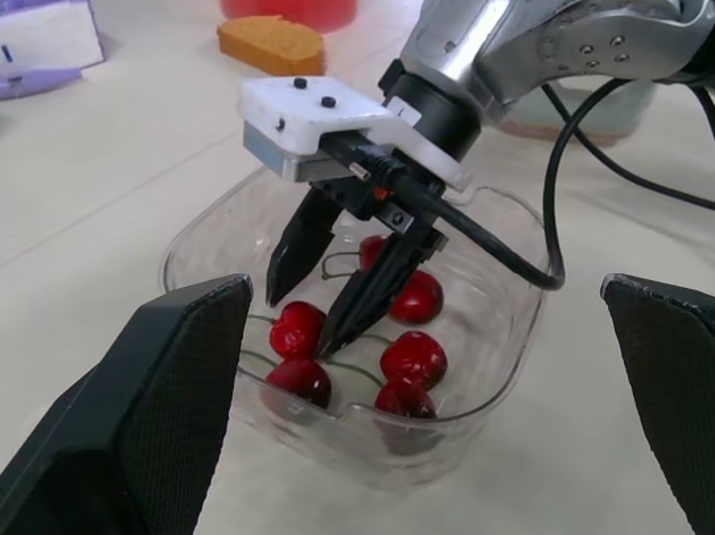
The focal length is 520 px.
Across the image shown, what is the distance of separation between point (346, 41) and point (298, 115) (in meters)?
0.427

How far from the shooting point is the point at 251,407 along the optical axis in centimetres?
23.6

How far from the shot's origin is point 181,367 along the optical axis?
0.071 m

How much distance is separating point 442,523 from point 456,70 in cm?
18.8

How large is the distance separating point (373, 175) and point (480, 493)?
0.147 metres

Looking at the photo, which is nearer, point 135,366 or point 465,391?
point 135,366

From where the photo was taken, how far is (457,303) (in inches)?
11.91

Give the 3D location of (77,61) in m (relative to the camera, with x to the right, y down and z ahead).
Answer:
(-0.252, -0.186, 0.473)

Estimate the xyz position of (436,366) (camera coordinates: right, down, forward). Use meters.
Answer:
(0.039, 0.048, 0.254)

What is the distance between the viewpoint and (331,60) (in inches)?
20.57

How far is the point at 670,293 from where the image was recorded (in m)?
0.081

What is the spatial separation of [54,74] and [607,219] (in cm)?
46.8

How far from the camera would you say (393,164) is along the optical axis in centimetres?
18.1

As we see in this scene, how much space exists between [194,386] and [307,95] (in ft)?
0.453

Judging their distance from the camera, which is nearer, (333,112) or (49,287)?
(333,112)

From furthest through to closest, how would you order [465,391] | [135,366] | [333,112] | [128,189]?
[128,189] → [465,391] → [333,112] → [135,366]

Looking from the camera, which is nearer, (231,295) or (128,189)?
(231,295)

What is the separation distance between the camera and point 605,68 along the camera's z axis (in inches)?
8.11

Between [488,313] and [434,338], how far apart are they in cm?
4.0

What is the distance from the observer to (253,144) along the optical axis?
0.194m

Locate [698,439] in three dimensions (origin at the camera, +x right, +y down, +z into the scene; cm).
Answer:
(4.8, 2.4, 7.1)

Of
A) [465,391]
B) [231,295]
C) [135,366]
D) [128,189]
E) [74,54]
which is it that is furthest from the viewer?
[74,54]

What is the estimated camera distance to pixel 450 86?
213 mm
